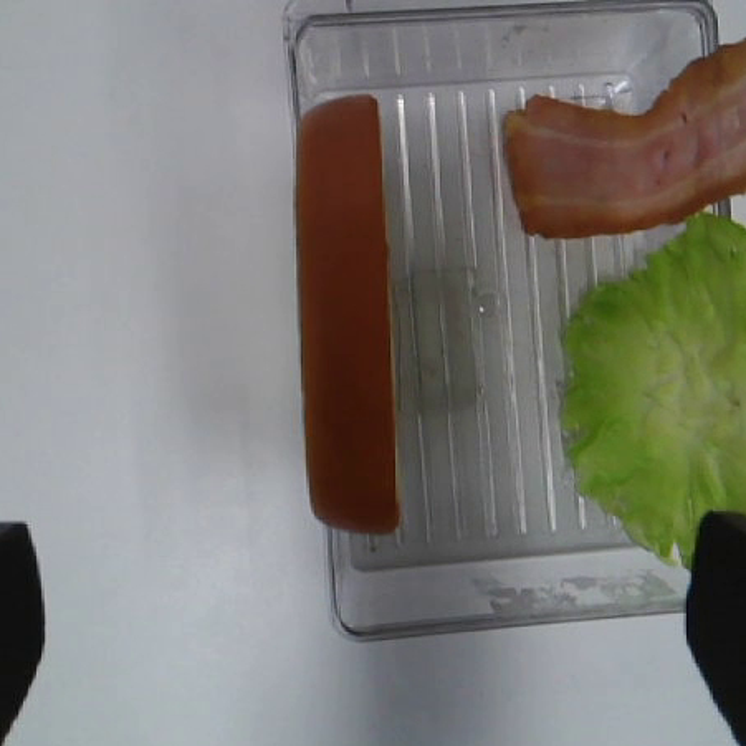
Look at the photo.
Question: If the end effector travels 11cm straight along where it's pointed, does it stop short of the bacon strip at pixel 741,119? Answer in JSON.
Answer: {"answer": true}

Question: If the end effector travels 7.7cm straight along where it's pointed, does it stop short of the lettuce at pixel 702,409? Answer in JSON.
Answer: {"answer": true}

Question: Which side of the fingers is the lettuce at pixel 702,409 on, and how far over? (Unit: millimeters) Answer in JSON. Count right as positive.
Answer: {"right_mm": 113}

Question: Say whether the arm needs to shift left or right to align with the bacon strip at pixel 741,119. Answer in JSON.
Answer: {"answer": "right"}

